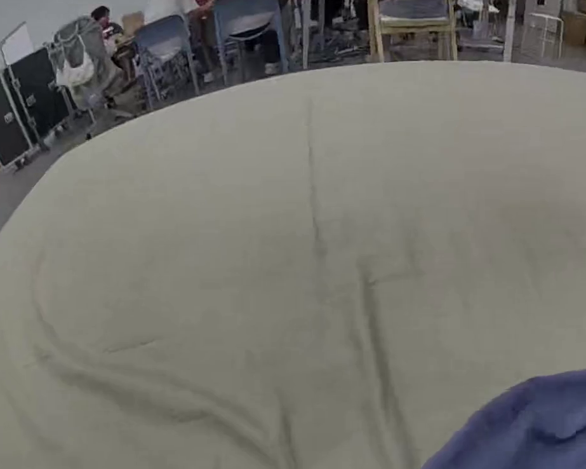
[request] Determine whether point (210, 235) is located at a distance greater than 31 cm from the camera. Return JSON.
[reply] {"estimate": true}
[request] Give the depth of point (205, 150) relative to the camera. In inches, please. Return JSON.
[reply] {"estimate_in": 25.5}
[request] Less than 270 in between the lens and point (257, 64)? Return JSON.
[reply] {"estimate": true}
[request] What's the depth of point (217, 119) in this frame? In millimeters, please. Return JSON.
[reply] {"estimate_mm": 778}
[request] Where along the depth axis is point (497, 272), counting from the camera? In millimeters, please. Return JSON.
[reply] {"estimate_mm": 284}
